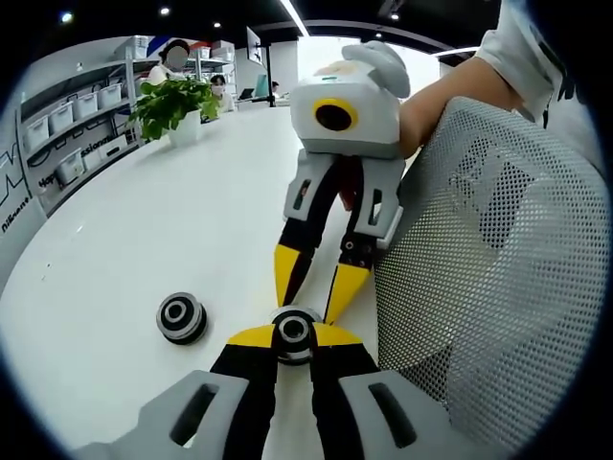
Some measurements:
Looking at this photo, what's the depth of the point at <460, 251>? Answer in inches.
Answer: Maybe 5 in.
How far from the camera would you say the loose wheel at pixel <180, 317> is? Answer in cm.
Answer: Estimated at 12 cm.
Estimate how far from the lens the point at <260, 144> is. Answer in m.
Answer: Close to 0.52 m.
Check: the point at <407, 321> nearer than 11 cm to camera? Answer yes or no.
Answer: no
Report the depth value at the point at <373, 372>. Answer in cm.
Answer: Roughly 6 cm from the viewpoint.
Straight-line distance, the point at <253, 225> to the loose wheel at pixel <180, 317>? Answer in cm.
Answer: Around 14 cm.
